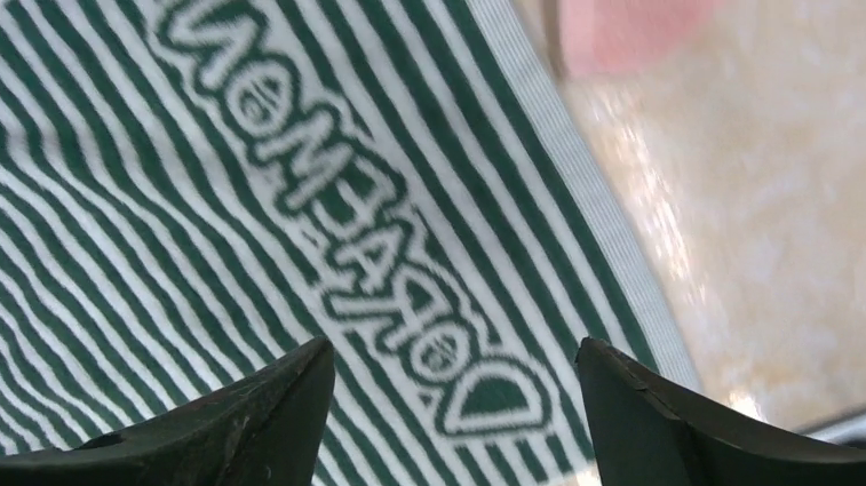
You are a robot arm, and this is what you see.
> How far is the fingertip position from the bright pink soft cloth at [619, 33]? Round it.
14 centimeters
